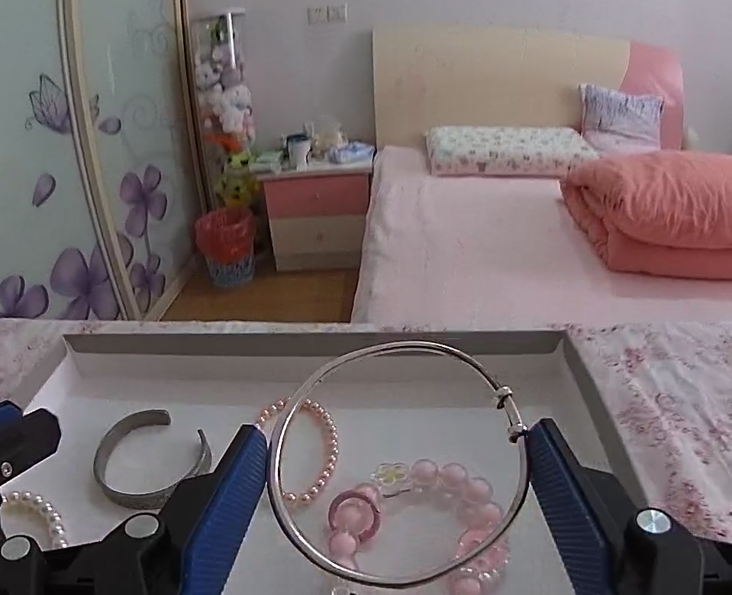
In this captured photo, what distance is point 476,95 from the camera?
1.872 metres

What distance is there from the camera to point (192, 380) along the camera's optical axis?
0.273 m

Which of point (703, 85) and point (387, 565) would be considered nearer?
point (387, 565)

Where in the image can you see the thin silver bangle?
[400, 470]

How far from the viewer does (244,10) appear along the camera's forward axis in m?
1.750

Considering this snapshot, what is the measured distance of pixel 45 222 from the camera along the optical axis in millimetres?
1149

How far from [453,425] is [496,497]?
0.164 feet

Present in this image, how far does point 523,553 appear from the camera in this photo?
0.540ft

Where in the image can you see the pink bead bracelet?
(438, 562)

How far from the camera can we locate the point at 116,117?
144.7cm

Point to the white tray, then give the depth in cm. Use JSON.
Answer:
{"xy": [583, 379], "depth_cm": 22.0}

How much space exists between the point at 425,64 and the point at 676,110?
121.5 centimetres

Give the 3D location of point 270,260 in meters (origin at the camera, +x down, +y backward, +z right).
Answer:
(-0.170, -2.112, -0.434)

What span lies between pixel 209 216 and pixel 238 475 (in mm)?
2021

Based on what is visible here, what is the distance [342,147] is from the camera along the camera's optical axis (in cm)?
197.0

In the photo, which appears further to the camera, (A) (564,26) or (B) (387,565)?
(A) (564,26)

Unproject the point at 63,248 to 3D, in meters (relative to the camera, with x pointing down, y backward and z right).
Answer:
(-0.155, -1.238, -0.939)

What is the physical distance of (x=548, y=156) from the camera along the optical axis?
1561mm

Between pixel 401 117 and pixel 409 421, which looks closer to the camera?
pixel 409 421

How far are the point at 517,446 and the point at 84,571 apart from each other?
0.654ft
